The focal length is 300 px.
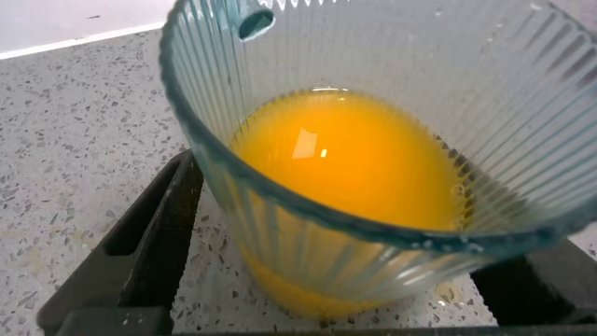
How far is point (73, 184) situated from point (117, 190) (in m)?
0.023

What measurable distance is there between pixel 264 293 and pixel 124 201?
0.083 m

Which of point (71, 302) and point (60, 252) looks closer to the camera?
point (71, 302)

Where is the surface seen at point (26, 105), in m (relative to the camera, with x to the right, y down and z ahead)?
(-0.160, -0.037, 0.179)

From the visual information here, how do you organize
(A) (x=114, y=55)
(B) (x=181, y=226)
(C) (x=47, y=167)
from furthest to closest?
(A) (x=114, y=55)
(C) (x=47, y=167)
(B) (x=181, y=226)

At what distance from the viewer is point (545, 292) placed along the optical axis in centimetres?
6.6

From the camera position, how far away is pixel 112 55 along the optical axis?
0.684 feet

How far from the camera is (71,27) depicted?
0.205 m

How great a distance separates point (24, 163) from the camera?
157 mm

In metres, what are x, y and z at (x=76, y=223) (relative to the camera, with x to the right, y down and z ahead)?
(-0.102, 0.027, 0.140)

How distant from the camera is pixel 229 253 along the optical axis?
13.7 cm

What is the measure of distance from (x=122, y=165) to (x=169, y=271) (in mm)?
98

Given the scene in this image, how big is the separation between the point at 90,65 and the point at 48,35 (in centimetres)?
3.6

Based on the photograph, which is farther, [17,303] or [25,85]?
[25,85]

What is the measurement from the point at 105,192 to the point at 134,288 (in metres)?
0.102

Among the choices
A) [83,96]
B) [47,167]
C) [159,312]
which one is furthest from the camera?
[83,96]

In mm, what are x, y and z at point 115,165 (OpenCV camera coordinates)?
(-94, -1, 159)

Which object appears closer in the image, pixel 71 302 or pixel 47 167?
pixel 71 302

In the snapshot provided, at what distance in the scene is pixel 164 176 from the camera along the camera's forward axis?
0.097 m

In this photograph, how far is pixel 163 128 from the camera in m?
0.175

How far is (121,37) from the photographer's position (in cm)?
22.0

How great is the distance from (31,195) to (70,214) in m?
0.025

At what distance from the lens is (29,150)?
161 millimetres
